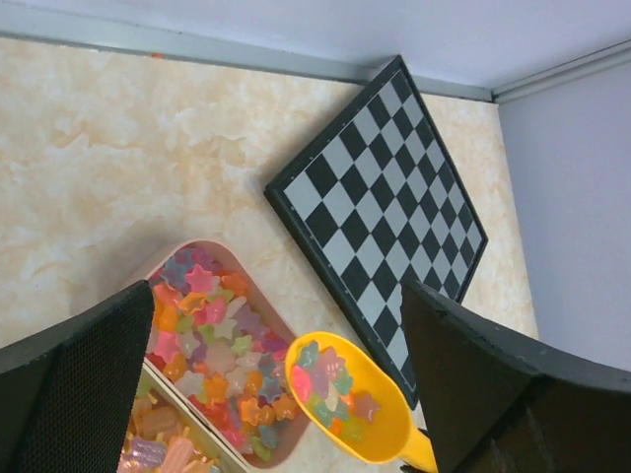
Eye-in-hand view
* **side offset from the fingertips to the chessboard located at [367, 196] (millimeters):** right 100
* **the scoop located at [393, 440] sideways distance from gripper (millimeters):** right 81
* **forward TCP travel left to the chessboard located at [367, 196] (millimeters):** 259
